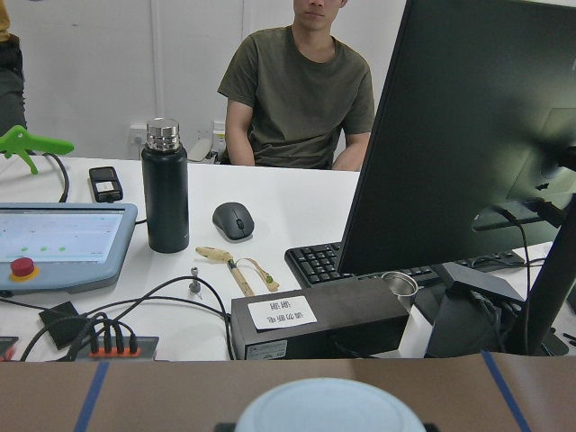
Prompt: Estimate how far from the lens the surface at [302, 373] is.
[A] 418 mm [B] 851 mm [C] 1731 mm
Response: A

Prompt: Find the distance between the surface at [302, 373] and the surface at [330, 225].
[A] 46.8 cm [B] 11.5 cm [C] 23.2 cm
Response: A

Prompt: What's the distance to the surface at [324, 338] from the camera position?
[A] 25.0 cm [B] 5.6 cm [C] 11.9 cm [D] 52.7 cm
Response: D

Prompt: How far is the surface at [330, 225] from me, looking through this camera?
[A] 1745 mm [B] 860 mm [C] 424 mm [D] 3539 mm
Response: B

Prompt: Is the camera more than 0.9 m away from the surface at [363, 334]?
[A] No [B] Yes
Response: A

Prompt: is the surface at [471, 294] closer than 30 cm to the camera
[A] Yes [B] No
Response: B

